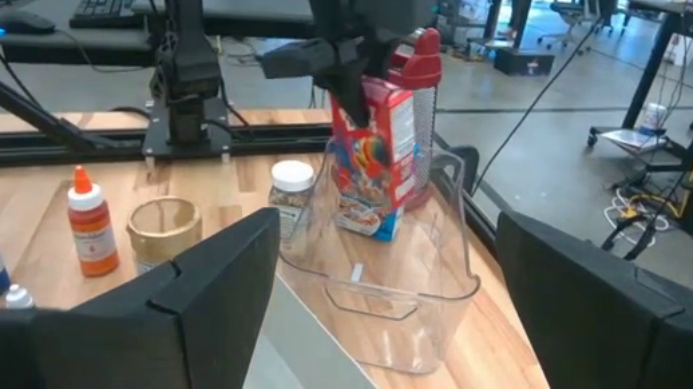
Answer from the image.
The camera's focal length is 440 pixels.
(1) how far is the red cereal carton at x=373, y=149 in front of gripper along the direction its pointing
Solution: 30.8 centimeters
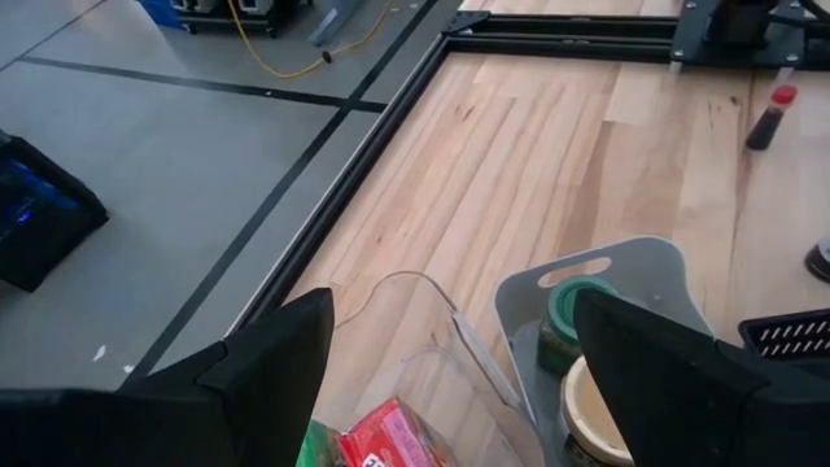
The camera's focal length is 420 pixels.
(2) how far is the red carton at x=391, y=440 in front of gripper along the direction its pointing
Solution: 7.5 centimeters
